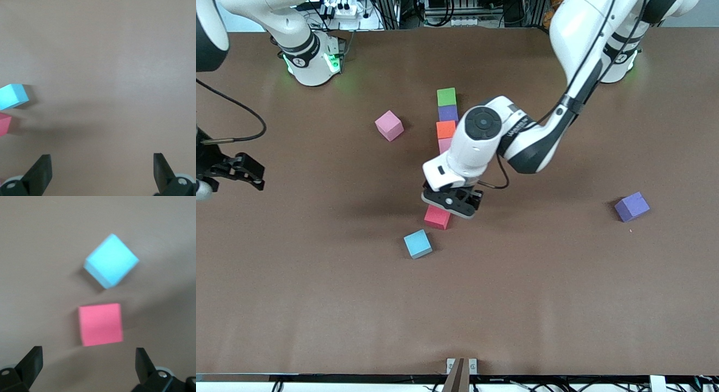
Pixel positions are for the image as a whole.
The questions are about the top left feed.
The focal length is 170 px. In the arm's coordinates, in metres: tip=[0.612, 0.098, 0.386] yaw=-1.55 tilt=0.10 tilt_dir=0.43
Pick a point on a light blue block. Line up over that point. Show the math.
Light blue block: pixel (9, 96)
Where the gripper would land: (115, 108)
Gap right in the picture ≈ -0.302 m
Gap up in the picture ≈ 0.044 m
Picture right, in the arm's axes = (cos(yaw), sin(yaw)) = (cos(-1.55), sin(-1.55)) = (0.021, -1.000)
Picture up, in the arm's axes = (-sin(yaw), cos(yaw)) = (1.000, 0.021)
Move = gap right · picture right + gap up · picture up = -0.302 · (0.021, -1.000) + 0.044 · (1.000, 0.021) = (0.038, 0.303) m
Target = tip + move = (0.612, 0.098) + (0.038, 0.303) = (0.650, 0.401) m
Length of the move = √(0.038² + 0.303²) = 0.305 m
Lined up already (within 0.02 m)? 0.305 ≥ 0.02, so no
